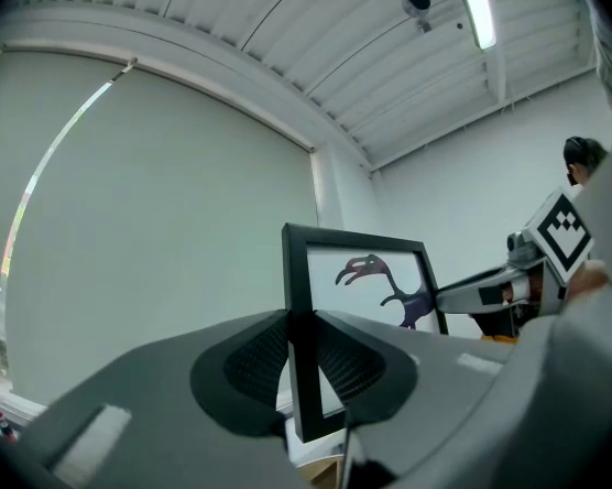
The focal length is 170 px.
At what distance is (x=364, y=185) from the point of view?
6.094ft

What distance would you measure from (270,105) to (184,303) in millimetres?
1498

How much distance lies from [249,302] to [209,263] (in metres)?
0.267

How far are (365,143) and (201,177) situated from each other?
200.9cm

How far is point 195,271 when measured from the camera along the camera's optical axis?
64.2 cm

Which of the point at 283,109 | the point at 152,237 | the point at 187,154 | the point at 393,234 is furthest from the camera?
the point at 393,234

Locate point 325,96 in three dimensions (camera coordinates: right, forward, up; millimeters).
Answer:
(189, 1255, 1432)

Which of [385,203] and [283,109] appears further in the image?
[385,203]

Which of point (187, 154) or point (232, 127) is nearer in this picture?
point (187, 154)

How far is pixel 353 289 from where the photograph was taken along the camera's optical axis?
0.463ft

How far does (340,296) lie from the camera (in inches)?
5.31

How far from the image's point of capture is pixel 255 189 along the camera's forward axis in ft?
3.230

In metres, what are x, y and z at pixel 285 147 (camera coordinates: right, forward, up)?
(-0.181, 1.314, 0.858)

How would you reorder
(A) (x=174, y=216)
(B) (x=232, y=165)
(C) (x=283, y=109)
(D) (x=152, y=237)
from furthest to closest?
(C) (x=283, y=109) > (B) (x=232, y=165) > (A) (x=174, y=216) > (D) (x=152, y=237)

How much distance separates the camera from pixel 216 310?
662 mm

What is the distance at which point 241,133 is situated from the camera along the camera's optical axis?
3.276 ft

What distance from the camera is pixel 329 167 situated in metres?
1.390

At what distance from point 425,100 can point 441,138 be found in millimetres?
588

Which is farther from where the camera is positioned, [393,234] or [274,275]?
[393,234]

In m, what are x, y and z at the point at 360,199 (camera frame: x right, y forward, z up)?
(0.555, 1.601, 0.451)

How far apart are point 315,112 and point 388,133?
105.8cm

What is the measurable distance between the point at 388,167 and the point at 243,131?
191.5 centimetres

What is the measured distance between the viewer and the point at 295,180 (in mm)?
1283
